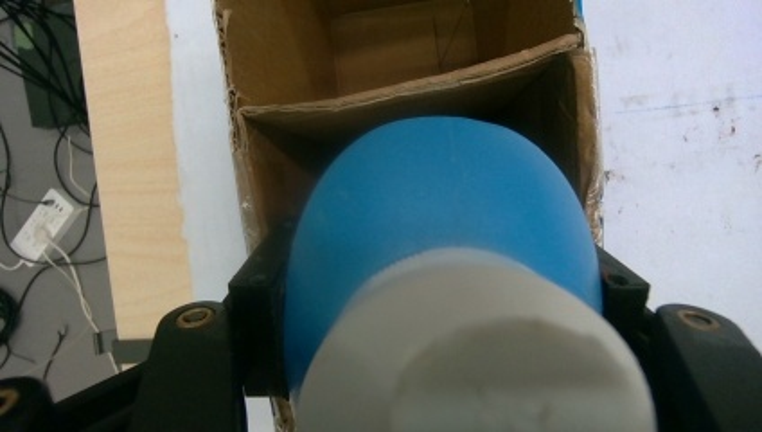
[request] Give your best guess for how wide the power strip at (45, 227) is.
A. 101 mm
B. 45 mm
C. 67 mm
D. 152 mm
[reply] A
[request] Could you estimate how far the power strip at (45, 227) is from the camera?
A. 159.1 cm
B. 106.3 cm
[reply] B
